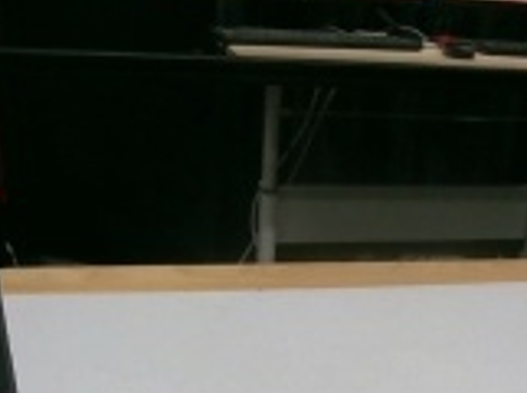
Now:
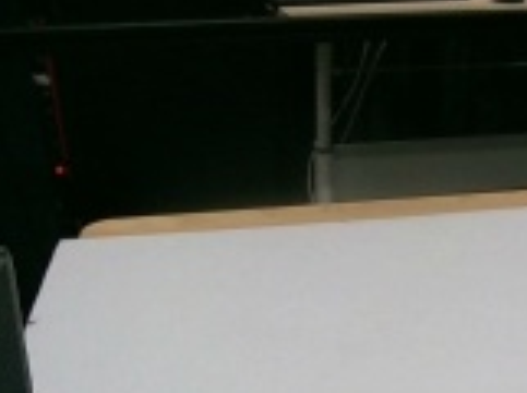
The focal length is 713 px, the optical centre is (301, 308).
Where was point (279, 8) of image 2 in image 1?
[229, 45]
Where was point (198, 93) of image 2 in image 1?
[143, 124]
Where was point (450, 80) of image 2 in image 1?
[399, 129]
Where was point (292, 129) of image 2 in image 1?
[239, 167]
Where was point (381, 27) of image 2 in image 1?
[329, 75]
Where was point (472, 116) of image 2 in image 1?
[420, 166]
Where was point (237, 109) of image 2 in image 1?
[183, 144]
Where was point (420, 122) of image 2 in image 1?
[368, 169]
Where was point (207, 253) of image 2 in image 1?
[107, 317]
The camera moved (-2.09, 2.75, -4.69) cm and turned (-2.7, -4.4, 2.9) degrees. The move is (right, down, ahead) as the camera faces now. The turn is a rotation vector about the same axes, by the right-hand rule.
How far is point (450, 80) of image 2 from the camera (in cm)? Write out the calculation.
In image 1: (399, 129)
Lens distortion: small
Corrected for the turn = (399, 129) rotated by (2.7, 4.4, -2.9) degrees = (447, 84)
Disparity in y = 84 − 80 = 4 px, too small to triangulate
Depth by eye ≈ 205.0 cm
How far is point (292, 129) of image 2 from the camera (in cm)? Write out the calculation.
In image 1: (239, 167)
Lens distortion: small
Corrected for the turn = (239, 167) rotated by (2.7, 4.4, -2.9) degrees = (286, 134)
Disparity in x = 286 − 292 = -6 px, too small to triangulate
Depth by eye ≈ 200.4 cm
